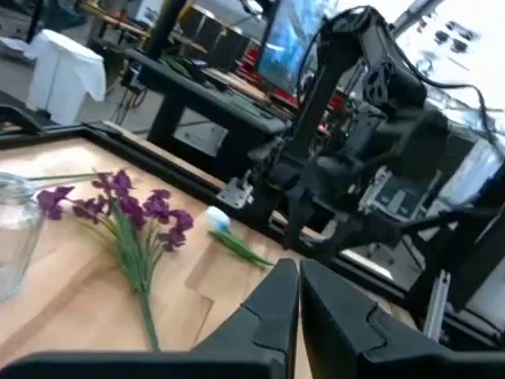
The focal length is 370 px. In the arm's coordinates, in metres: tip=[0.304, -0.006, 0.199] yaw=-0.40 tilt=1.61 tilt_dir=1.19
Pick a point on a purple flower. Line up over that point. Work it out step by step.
Purple flower: pixel (49, 198)
Spot straight below the gripper: below the picture
Gap right in the picture ≈ -0.204 m
Gap up in the picture ≈ 0.326 m
Picture right, in the arm's axes = (cos(yaw), sin(yaw)) = (cos(-0.40), sin(-0.40)) = (0.921, -0.389)
Picture up, in the arm's axes = (-sin(yaw), cos(yaw)) = (0.389, 0.921)
Move = gap right × picture right + gap up × picture up = -0.204 × (0.921, -0.389) + 0.326 × (0.389, 0.921) = (-0.061, 0.380) m
Target = tip + move = (0.304, -0.006) + (-0.061, 0.380) = (0.243, 0.374) m
Length of the move = √((-0.061)² + 0.380²) = 0.385 m
Already lined up (within 0.02 m)? 0.385 ≥ 0.02, so no
